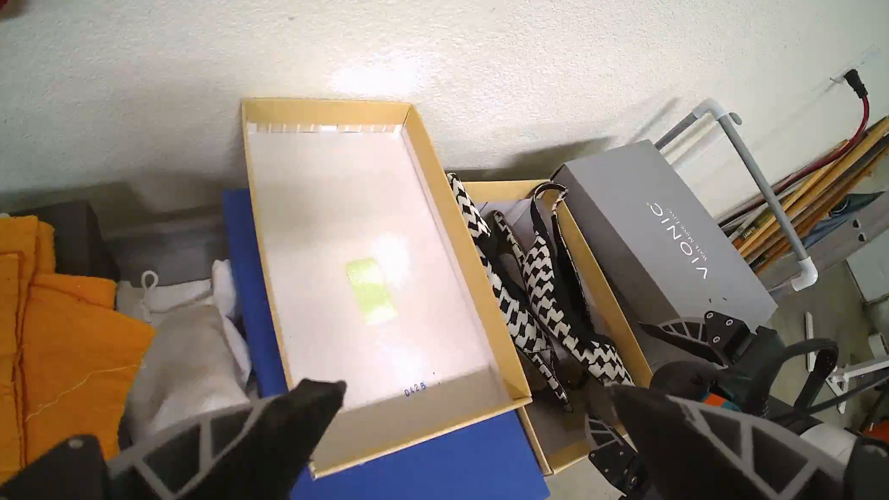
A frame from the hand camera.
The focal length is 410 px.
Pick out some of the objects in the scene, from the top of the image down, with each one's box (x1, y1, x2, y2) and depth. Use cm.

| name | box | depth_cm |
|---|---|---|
| open cardboard box | [242, 99, 530, 477] | 31.4 |
| gray shoe box | [554, 141, 776, 329] | 44.3 |
| black white patterned strap | [447, 173, 573, 411] | 37.7 |
| black white patterned strap | [491, 182, 634, 385] | 38.7 |
| yellow sticky note | [346, 257, 397, 325] | 31.2 |

